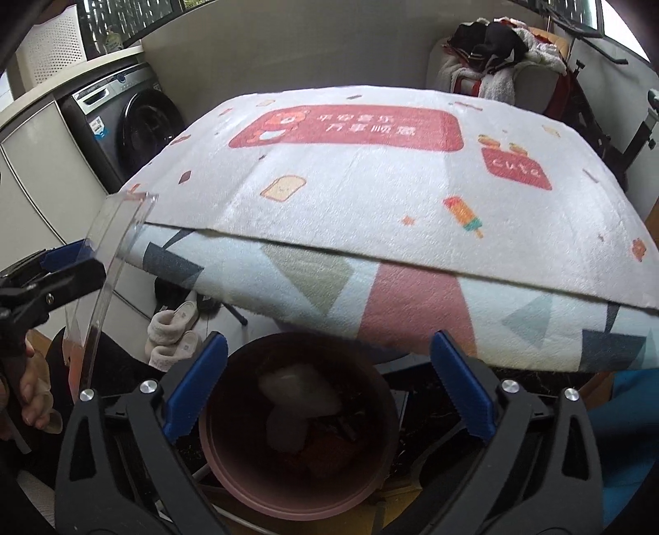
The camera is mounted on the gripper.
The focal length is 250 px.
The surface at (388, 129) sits 322 mm from the camera.
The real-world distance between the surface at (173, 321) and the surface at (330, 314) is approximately 790 mm.
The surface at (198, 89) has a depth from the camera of 900 mm.
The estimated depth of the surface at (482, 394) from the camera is 64 mm.
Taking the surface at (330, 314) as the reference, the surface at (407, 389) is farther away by 379 mm.
